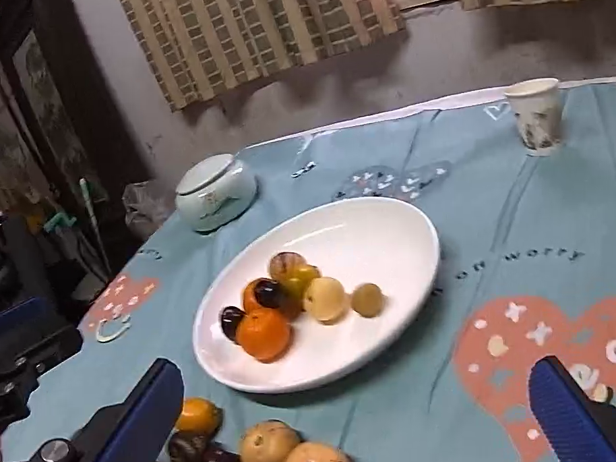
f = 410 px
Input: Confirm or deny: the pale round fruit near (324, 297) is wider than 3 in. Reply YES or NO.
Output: NO
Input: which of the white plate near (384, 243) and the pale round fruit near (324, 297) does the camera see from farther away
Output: the white plate
